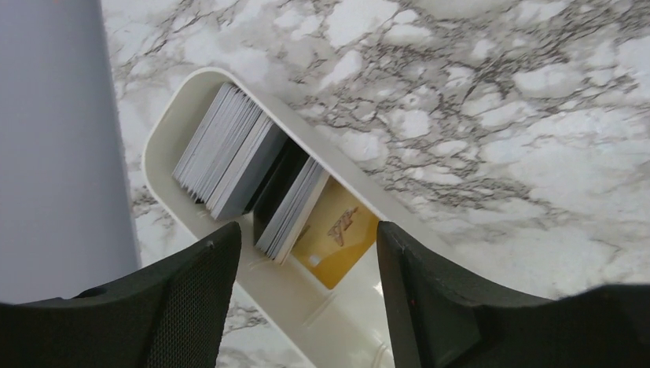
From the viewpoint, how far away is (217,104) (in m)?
0.24

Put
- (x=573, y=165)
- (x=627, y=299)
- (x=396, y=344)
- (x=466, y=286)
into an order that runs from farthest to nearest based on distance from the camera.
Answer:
(x=573, y=165) → (x=396, y=344) → (x=466, y=286) → (x=627, y=299)

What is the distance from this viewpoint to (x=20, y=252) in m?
0.29

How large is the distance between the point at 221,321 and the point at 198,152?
0.538ft

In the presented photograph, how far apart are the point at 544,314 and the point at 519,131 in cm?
22.4

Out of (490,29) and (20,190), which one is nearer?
(490,29)

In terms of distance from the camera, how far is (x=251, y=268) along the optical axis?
23.6 centimetres

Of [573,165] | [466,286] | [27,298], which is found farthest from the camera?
[27,298]

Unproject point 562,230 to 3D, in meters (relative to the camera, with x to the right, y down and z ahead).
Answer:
(0.159, 0.031, 0.226)

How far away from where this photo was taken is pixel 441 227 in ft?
0.82

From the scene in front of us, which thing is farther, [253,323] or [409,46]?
[253,323]

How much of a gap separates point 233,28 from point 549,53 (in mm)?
252

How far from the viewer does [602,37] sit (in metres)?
0.22

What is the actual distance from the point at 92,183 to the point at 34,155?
5.7 cm

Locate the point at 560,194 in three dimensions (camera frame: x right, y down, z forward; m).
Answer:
(0.158, 0.007, 0.226)

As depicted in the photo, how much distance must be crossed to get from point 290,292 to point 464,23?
231mm

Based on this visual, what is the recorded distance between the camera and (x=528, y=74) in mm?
231

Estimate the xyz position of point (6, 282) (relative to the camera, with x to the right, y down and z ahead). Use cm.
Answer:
(-26.4, 8.2, 27.9)

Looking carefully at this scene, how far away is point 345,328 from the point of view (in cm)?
26.1

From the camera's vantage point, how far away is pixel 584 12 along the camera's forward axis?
220 mm

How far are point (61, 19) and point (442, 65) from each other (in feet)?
1.29

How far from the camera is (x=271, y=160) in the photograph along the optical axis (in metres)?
0.27

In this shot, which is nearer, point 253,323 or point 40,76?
point 253,323
